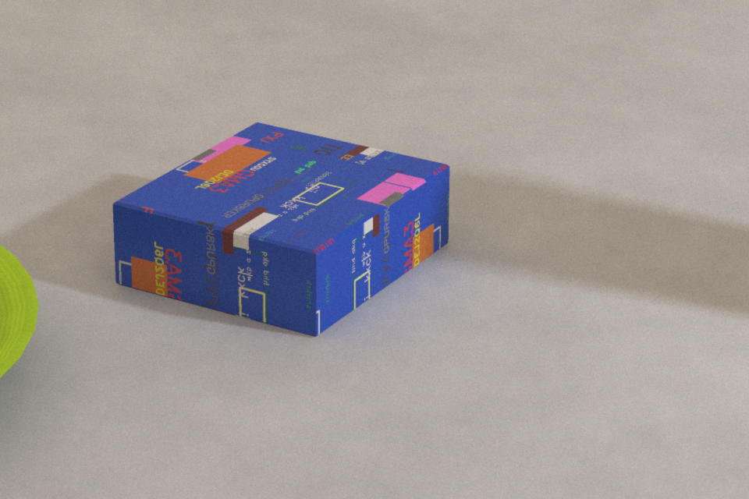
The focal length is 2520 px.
In three-dimensional space, how far apart are the spot at [77, 441] and the box at [282, 227] (mm)? Answer: ~99 mm
Camera-to-box at [282, 227] range (mm)? Answer: 726 mm, roughly.
Which one is more in the foreground, the spot at [136, 224] or the spot at [156, 23]? Answer: Going with the spot at [136, 224].
Please tell me the depth of the spot at [226, 245] as seen from the camera. (Unit: mm) Answer: The depth is 726 mm.
Compute the depth of the spot at [0, 329] in camera coordinates. (Unit: mm) Answer: 686 mm, roughly.
Tell me if the spot at [660, 318] is nearer to the camera than 530 mm. Answer: No
